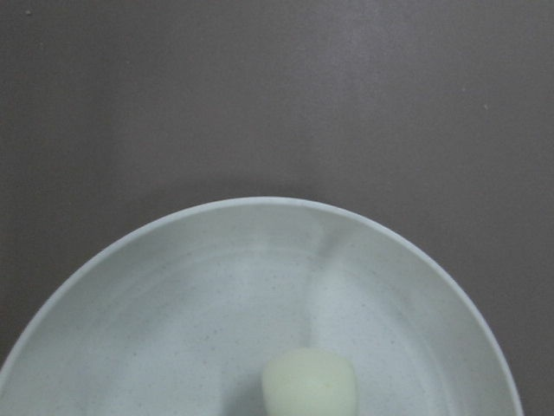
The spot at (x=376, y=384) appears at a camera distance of 6.8 in.
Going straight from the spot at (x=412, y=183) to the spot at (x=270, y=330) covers 3.8 in.
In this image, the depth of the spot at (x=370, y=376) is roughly 6.8 in.
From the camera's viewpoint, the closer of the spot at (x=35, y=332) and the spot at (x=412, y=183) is the spot at (x=35, y=332).
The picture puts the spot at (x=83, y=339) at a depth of 5.9 in.
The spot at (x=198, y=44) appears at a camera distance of 7.4 in.
